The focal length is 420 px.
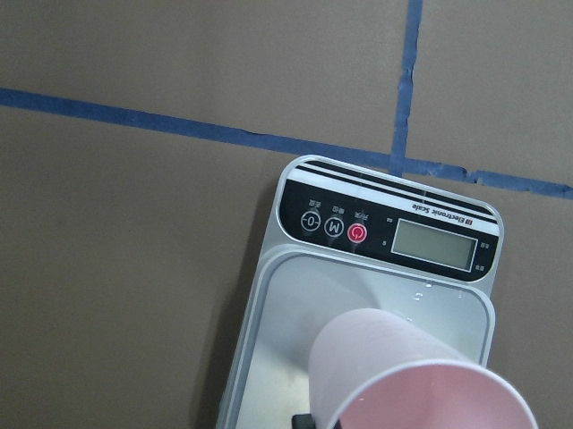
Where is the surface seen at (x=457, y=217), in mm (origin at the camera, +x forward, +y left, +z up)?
(259, -106, 0)

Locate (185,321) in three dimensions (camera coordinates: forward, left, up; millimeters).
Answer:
(254, 62, -64)

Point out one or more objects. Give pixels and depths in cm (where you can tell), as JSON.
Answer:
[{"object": "scale", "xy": [358, 227], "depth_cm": 24.9}, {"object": "cup", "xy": [408, 370]}]

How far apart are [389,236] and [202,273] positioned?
0.380ft

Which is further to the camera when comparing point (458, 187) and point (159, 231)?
point (458, 187)

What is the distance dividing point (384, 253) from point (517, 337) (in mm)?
125

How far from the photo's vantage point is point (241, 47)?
258mm

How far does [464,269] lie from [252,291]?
0.13 metres

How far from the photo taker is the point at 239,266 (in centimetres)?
25.9

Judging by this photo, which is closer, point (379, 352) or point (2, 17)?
point (379, 352)

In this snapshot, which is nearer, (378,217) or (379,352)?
(379,352)

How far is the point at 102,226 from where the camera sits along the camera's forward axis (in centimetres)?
24.6

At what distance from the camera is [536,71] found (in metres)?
0.29

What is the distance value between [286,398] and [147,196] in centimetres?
14.2

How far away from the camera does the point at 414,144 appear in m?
0.28

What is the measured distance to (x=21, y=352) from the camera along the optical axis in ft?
0.79

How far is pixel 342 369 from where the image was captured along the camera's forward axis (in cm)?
17.4

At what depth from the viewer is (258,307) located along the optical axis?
8.93 inches
